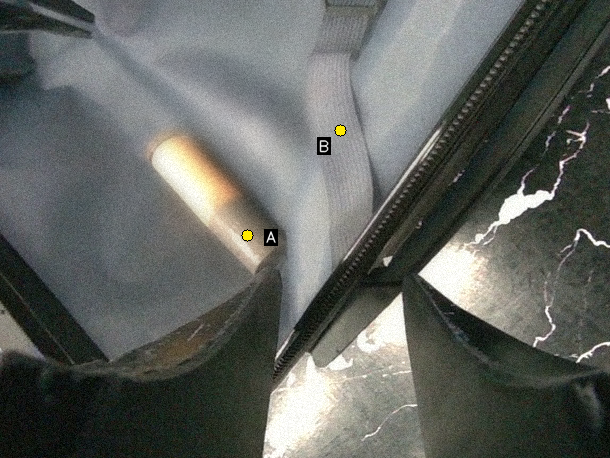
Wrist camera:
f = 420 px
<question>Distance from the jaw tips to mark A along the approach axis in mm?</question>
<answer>83mm</answer>
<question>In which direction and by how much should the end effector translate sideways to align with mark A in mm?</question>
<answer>left by 58mm</answer>
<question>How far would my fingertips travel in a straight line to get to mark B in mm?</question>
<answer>73mm</answer>
